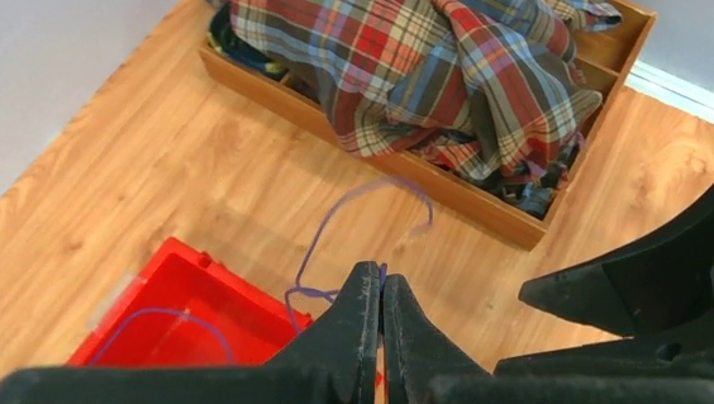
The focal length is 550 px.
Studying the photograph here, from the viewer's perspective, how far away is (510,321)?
1.447 feet

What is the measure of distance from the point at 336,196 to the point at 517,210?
159 mm

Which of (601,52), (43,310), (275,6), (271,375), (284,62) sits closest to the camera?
(271,375)

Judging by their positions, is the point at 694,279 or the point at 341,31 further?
the point at 341,31

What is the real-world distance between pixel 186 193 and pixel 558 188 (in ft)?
1.054

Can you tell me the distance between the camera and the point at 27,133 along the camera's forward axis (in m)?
0.495

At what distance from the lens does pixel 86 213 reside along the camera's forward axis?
0.490 meters

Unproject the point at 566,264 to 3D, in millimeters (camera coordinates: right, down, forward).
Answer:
(180, 53, 459)

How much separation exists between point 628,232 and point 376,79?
0.267 metres

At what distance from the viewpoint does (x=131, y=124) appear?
0.527 meters

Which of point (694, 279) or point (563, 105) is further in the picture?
point (563, 105)

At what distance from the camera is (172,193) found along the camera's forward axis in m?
0.497

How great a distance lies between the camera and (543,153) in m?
0.392

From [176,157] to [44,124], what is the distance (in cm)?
12.0

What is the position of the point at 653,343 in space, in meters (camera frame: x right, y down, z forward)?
(0.113, 0.054, 0.200)

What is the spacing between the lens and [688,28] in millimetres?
530

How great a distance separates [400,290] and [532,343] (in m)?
0.349

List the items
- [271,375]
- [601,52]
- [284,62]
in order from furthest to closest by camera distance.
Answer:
[601,52] > [284,62] > [271,375]

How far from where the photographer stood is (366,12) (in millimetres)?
376

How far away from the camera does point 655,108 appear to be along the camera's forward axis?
0.520m

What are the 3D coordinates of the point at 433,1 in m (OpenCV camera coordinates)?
(0.054, -0.141, 0.385)

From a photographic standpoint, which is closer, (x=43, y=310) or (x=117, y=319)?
(x=117, y=319)

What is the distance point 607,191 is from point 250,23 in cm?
33.8
